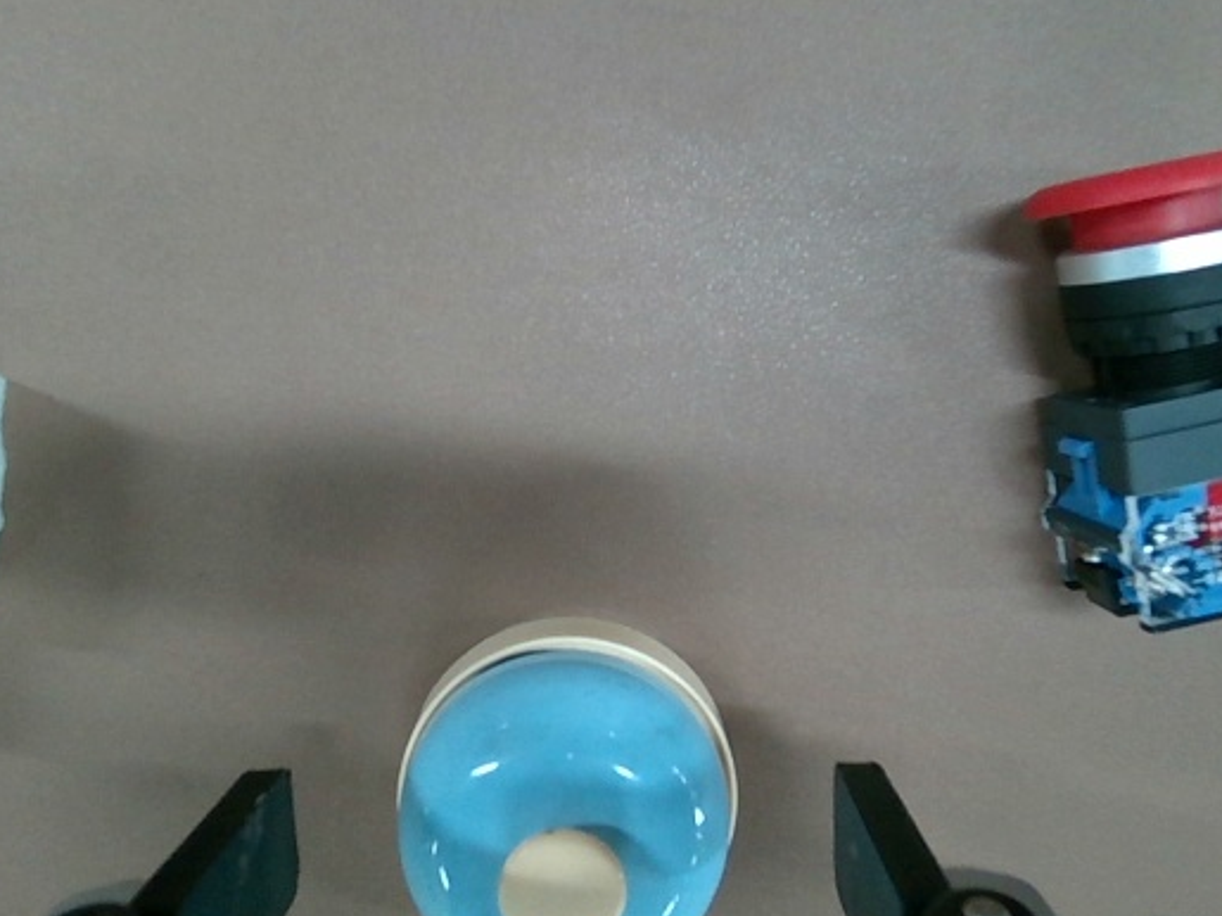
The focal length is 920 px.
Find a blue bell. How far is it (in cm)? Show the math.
Location: (568, 838)
Edge pixels: (399, 806), (734, 806)
Apparent size = 734 - 399 = 335 px
Real size ≈ 5.6 cm
Depth = focal length · real size / apparent size = 920 · 5.6 / 335 = 15.4 cm
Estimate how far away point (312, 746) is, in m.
0.179
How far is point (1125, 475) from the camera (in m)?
0.151
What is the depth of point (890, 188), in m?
0.172
